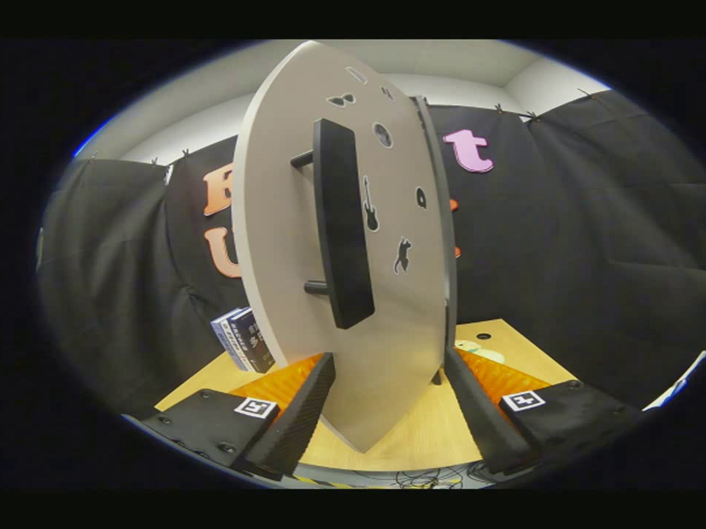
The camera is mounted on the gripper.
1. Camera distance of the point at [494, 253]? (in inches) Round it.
35 inches
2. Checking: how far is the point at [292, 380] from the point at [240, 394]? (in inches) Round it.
1 inch
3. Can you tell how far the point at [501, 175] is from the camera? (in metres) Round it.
0.83 metres
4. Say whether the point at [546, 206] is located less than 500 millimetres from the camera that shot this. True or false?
false
